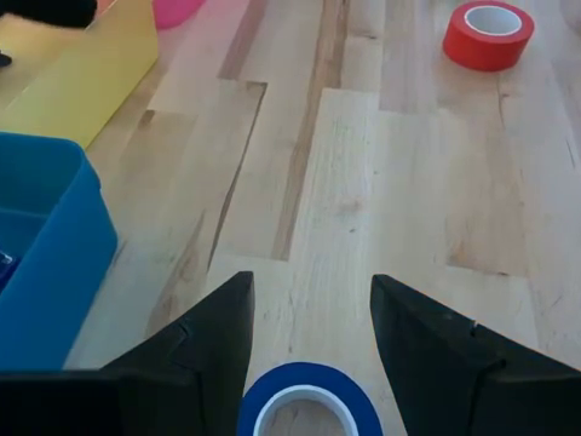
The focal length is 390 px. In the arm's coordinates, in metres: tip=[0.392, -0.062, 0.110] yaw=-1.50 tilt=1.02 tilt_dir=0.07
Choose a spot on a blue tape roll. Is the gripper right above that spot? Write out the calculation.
Blue tape roll: pixel (308, 406)
Where the gripper would land: (299, 373)
Offset right in the picture: about 0.005 m
Offset up in the picture: about -0.008 m
Picture right, in the arm's axes = (cos(yaw), sin(yaw)) = (cos(-1.50), sin(-1.50)) = (0.071, -0.997)
Picture up, in the arm's axes = (-sin(yaw), cos(yaw)) = (0.997, 0.071)
Move = offset right * picture right + offset up * picture up = 0.005 * (0.071, -0.997) + (-0.008) * (0.997, 0.071) = (-0.008, -0.006) m
Target = tip + move = (0.392, -0.062) + (-0.008, -0.006) = (0.384, -0.068) m
Distance to move = sqrt((-0.008)^2 + (-0.006)^2) = 0.010 m
Lined up (within 0.02 m)? 0.010 < 0.02, so yes
